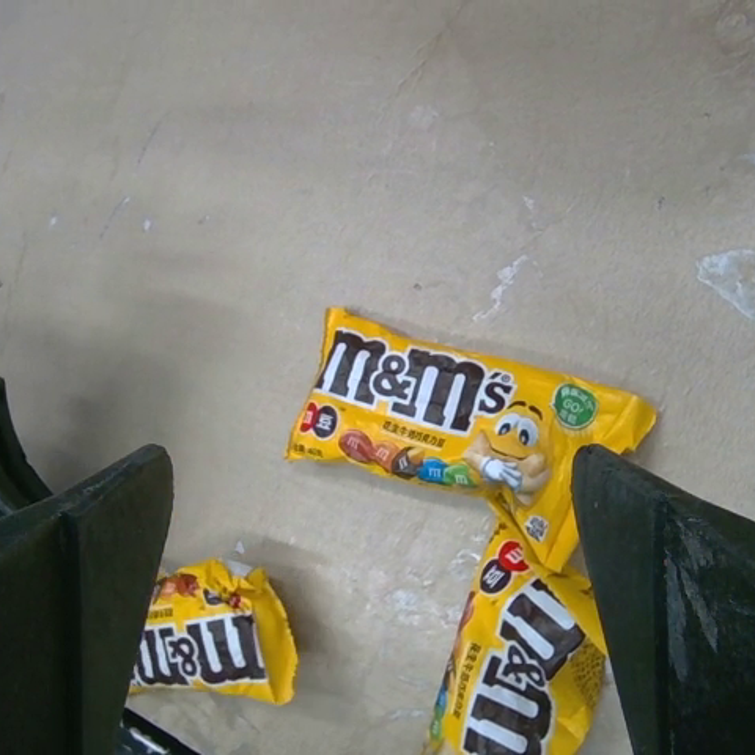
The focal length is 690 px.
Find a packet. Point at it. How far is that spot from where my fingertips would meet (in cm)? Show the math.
Where the fingertips would meet: at (371, 458), depth ≈ 15.0 cm
Packet: at (216, 640), depth ≈ 26.6 cm
Forward = object depth - fingertip depth = 26.6 - 15.0 = 11.6 cm
Right of the fingertips ≈ -6.2 cm
Down from the fingertips ≈ 8.3 cm
Distance = sqrt(forward^2 + right^2 + down^2) = sqrt(11.6^2 + (-6.2)^2 + 8.3^2) = 15.6 cm
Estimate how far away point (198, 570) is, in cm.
28.2
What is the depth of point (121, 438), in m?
0.339
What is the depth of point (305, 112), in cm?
30.0
